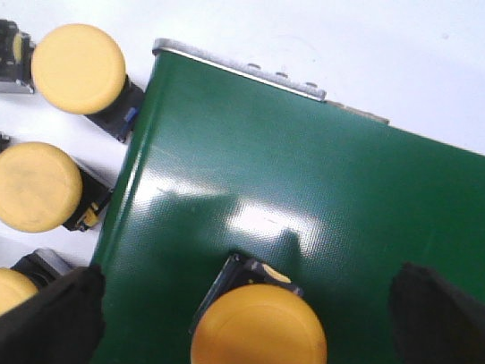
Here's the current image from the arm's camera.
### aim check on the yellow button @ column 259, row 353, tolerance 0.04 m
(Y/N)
Y

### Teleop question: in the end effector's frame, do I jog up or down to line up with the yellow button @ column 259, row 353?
Down.

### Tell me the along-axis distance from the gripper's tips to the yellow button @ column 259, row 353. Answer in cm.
About 1.4 cm.

